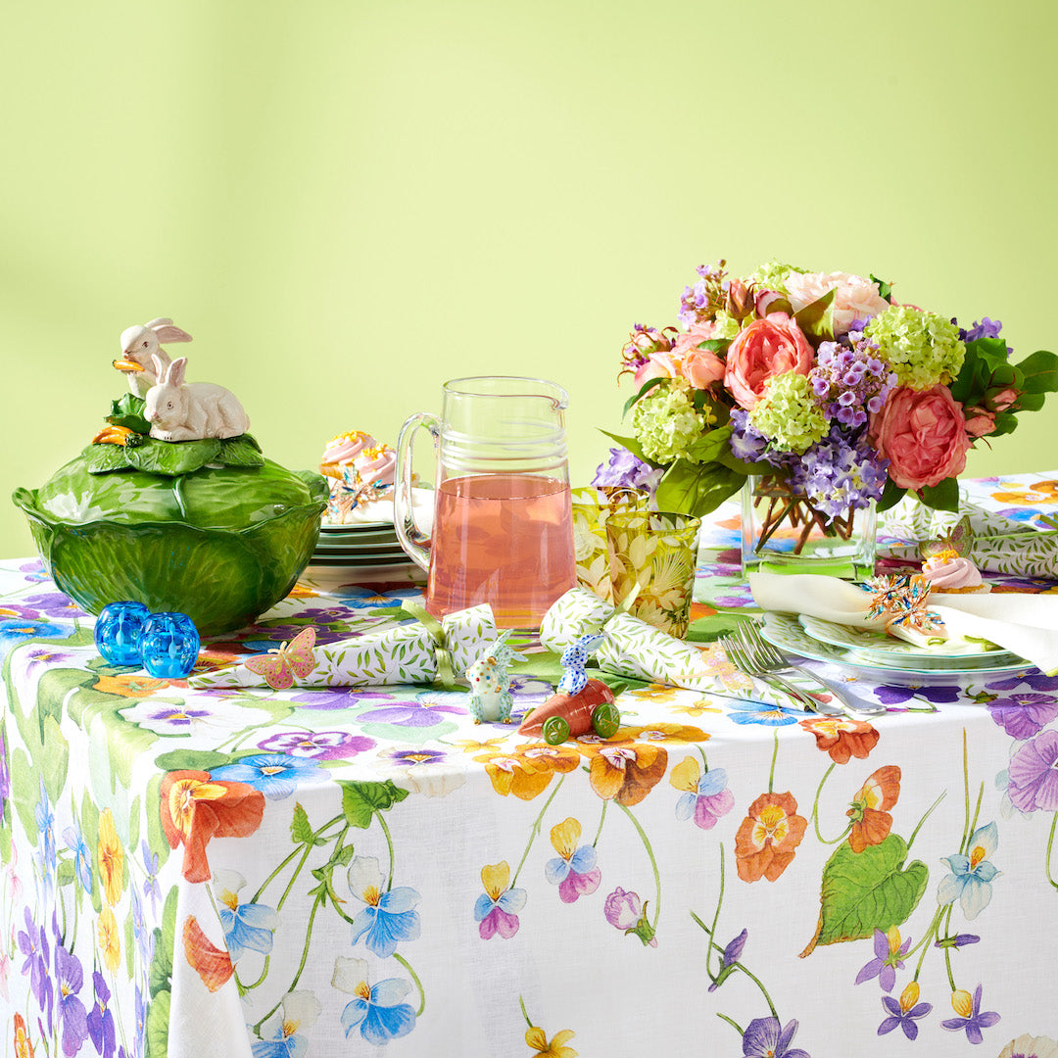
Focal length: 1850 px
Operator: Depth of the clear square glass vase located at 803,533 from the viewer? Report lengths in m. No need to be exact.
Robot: Roughly 1.89 meters
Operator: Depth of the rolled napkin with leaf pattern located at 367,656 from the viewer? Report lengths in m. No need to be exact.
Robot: Roughly 1.57 meters
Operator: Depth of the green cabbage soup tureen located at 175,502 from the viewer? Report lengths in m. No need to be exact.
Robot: Roughly 1.62 meters
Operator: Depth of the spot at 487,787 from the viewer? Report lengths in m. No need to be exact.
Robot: Roughly 1.37 meters
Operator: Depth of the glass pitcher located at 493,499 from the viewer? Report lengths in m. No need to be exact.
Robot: Roughly 1.67 meters
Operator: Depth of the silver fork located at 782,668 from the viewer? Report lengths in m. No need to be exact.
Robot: Roughly 1.59 meters
